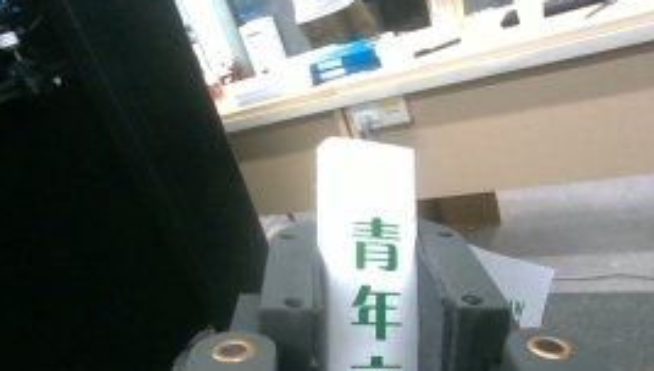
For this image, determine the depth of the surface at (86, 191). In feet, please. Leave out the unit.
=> 4.5
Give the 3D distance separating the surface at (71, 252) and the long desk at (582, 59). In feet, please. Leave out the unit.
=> 4.4
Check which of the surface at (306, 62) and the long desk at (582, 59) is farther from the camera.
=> surface at (306, 62)
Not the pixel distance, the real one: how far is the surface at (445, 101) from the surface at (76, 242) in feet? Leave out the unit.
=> 3.4
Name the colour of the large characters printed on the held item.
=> Green
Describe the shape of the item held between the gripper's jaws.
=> Long and rectangular
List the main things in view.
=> Gripper, held white item, desk, power socket, blue item, paper
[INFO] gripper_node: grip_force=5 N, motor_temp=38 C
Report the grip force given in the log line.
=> The grip force is 5 N.
